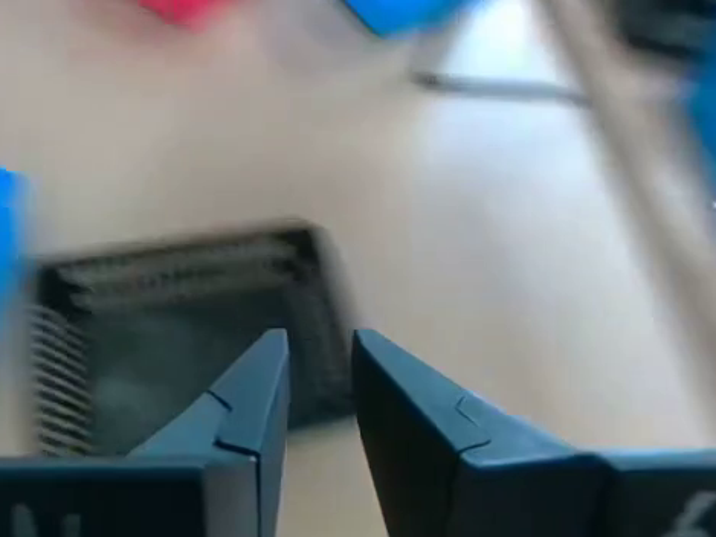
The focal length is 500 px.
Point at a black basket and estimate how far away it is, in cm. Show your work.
Location: (150, 313)
Edge pixels: (34, 364), (342, 320)
Apparent span = √((342 - 34)² + (364 - 320)²) = 311 px
Real span ≈ 16.7 cm
Distance = focal length × real span / apparent span = 500 × 16.7 / 311 = 26.8 cm
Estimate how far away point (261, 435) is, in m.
0.06
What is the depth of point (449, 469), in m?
0.06
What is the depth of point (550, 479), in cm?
4.4
